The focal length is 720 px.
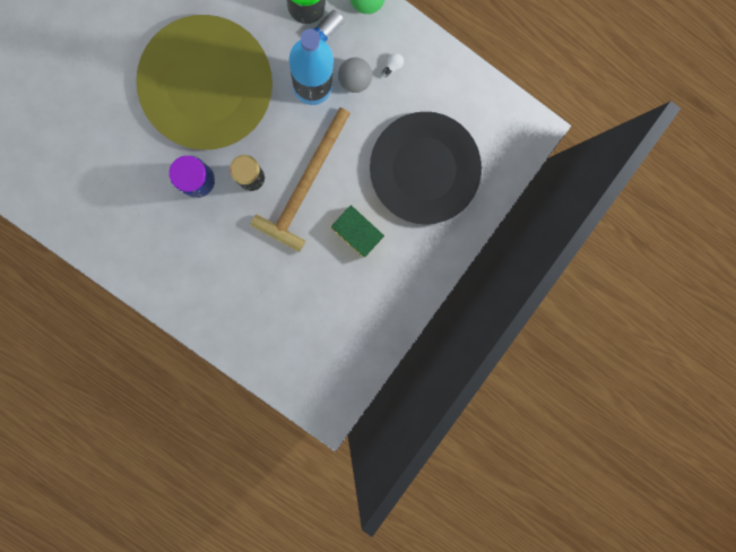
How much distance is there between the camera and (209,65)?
1409 mm

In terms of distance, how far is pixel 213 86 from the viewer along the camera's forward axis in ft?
4.627

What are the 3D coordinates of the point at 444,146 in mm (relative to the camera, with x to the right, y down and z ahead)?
(153, -258, 1441)

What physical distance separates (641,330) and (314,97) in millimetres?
1532

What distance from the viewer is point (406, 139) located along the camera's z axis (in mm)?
1434

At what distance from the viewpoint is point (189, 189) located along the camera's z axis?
1305 mm

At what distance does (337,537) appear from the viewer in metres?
2.347

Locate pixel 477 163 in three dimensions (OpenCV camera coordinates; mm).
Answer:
(216, -222, 1428)

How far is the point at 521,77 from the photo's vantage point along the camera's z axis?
235.8 cm

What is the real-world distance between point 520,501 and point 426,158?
1.410 metres

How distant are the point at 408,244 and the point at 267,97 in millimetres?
398

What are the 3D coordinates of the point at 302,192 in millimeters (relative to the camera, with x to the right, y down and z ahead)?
(-127, -161, 1405)

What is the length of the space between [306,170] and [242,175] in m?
0.161

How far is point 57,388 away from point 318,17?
1.512m

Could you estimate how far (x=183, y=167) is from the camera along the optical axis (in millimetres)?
1303

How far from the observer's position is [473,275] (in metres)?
1.642

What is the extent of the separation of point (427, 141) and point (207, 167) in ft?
1.421

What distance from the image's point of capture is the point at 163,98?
4.597 ft
